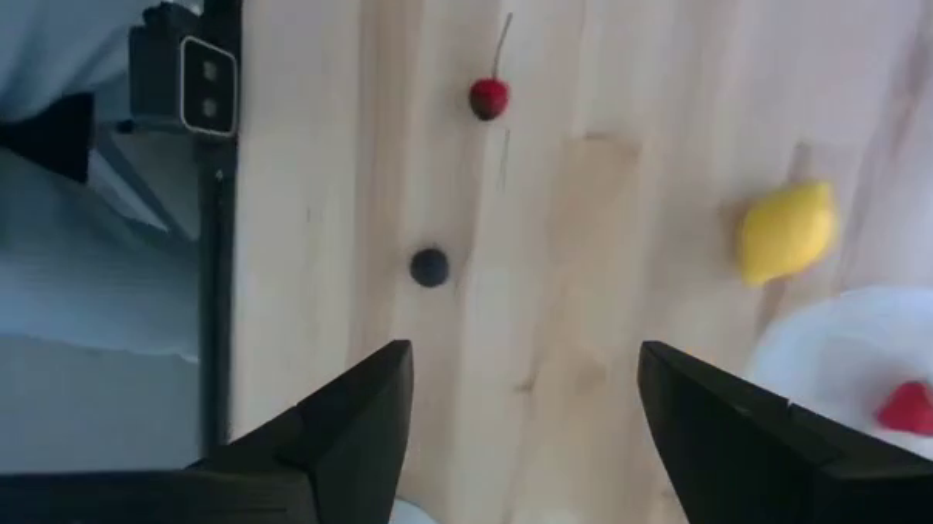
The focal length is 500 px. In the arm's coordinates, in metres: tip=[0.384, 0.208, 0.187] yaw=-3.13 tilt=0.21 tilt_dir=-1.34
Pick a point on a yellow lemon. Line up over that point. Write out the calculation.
Yellow lemon: at (788, 231)
Going straight down, the gripper lands at: (523, 258)
Error right in the image ≈ 0.137 m
Error up in the image ≈ 0.019 m
Image right, in the arm's axes = (cos(yaw), sin(yaw)) = (cos(-3.13), sin(-3.13)) = (-1.000, -0.012)
Image up, in the arm's axes = (-sin(yaw), cos(yaw)) = (0.012, -1.000)
Move = error right · image right + error up · image up = 0.137 · (-1.000, -0.012) + 0.019 · (0.012, -1.000) = (-0.137, -0.021) m
Goal = tip + move = (0.384, 0.208) + (-0.137, -0.021) = (0.247, 0.187) m
Distance to move = √((-0.137)² + (-0.021)²) = 0.139 m
Already lined up (within 0.02 m)? 0.139 ≥ 0.02, so no
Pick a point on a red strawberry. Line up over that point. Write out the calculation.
Red strawberry: at (921, 411)
Going straight down, the gripper lands at: (523, 258)
Error right in the image ≈ 0.231 m
Error up in the image ≈ -0.085 m
Image right, in the arm's axes = (cos(yaw), sin(yaw)) = (cos(-3.13), sin(-3.13)) = (-1.000, -0.012)
Image up, in the arm's axes = (-sin(yaw), cos(yaw)) = (0.012, -1.000)
Move = error right · image right + error up · image up = 0.231 · (-1.000, -0.012) + (-0.085) · (0.012, -1.000) = (-0.232, 0.082) m
Goal = tip + move = (0.384, 0.208) + (-0.232, 0.082) = (0.152, 0.290) m
Distance to move = √((-0.232)² + 0.082²) = 0.246 m
Already lined up (within 0.02 m)? 0.246 ≥ 0.02, so no
